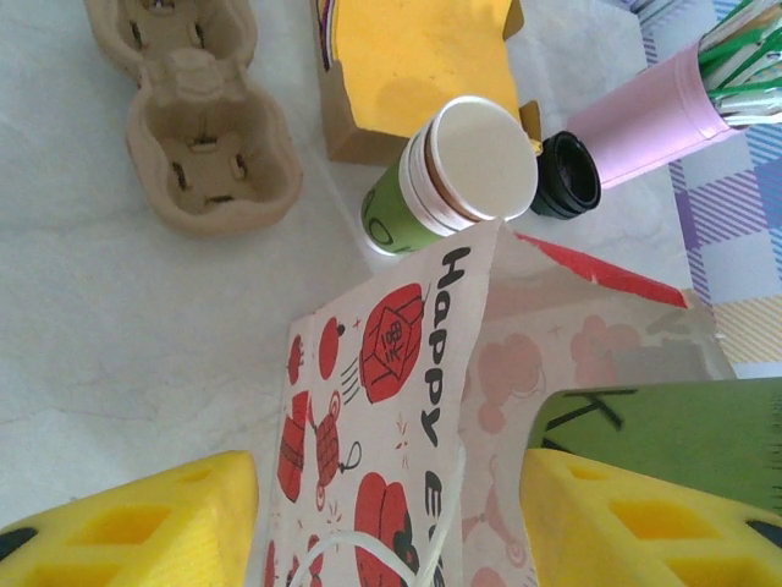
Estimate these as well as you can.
**Question:** If this image loads line by line from the bottom up, which of the empty cardboard cup carrier or the green cup appears on screen first?
**Answer:** The green cup.

**Question:** To move the green cup off the picture by the shortest route, should it be slid right or left?
**Answer:** Right.

**Question:** If the gripper pulled the green cup sideways toward itself, which way would the green cup slide, right or left, from the camera's view?
**Answer:** Left.

**Question:** In the camera image, if the gripper moves a little to the left, is it moving toward or away from the empty cardboard cup carrier?
**Answer:** Toward.

**Question:** Is the empty cardboard cup carrier neither left of the centre nor in the exact middle of the photo?
**Answer:** No.

**Question:** If you slide a card upward over the picture from the bottom, which of the empty cardboard cup carrier or the green cup disappears later?
**Answer:** The empty cardboard cup carrier.

